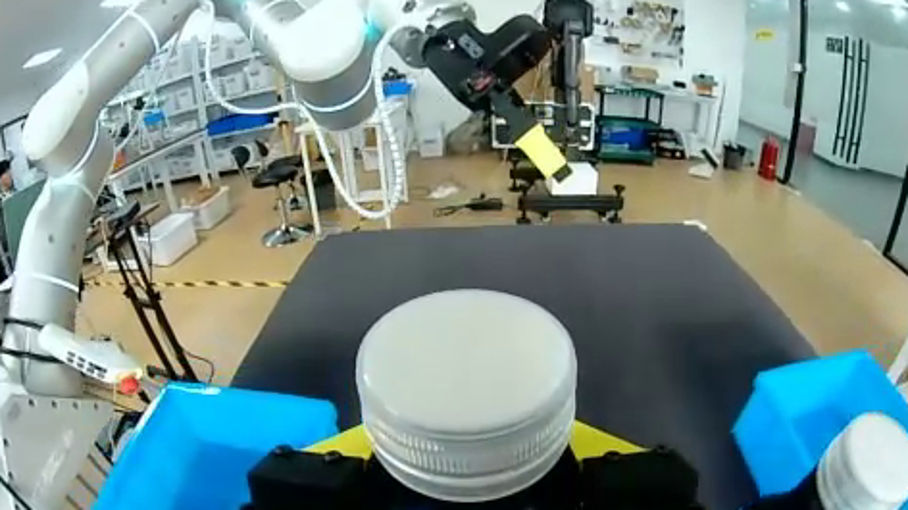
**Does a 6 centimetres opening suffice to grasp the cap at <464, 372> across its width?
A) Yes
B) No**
A) Yes

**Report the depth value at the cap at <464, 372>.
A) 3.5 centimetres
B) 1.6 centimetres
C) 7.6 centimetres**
C) 7.6 centimetres

